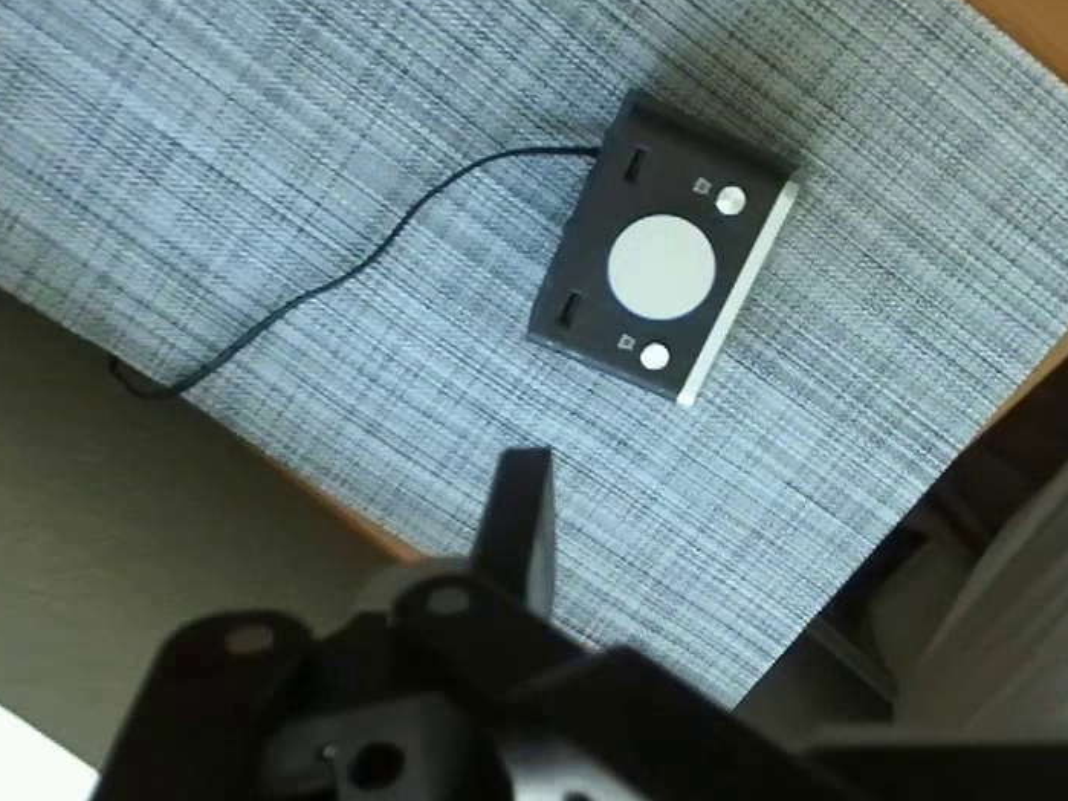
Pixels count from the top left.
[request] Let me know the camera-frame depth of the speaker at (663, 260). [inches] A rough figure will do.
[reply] 16
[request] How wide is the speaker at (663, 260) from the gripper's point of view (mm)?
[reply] 70
